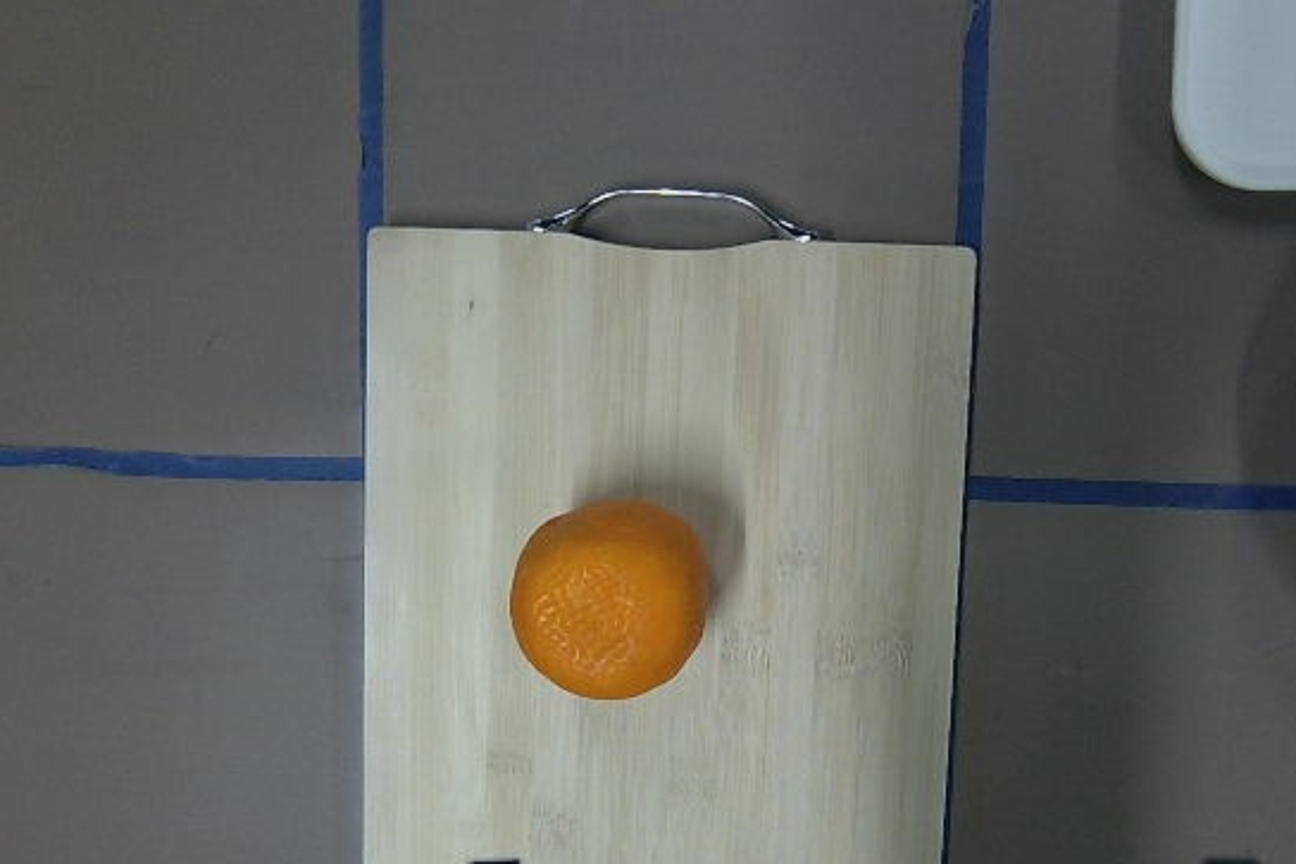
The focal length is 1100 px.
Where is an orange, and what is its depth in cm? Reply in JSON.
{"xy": [611, 600], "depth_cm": 38.0}
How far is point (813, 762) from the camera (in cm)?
45.0
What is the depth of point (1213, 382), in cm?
43.4
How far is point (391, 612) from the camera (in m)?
0.456
